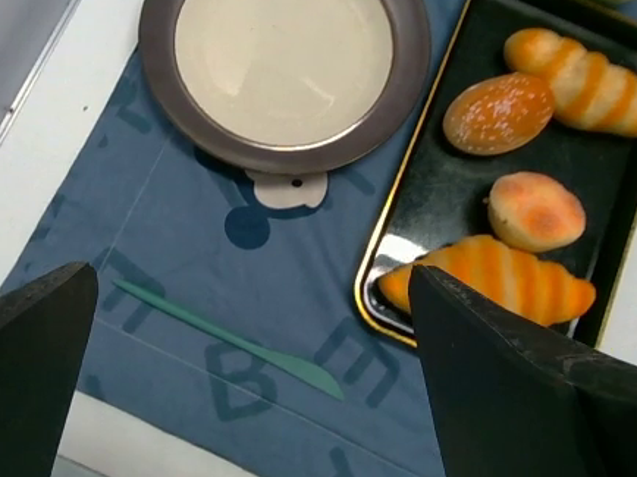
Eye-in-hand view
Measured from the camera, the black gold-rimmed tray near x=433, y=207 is 446 mm away.
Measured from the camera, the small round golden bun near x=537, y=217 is 401 mm away.
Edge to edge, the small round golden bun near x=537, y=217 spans 65 mm.
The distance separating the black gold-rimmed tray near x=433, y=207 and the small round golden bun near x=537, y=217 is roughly 76 mm.
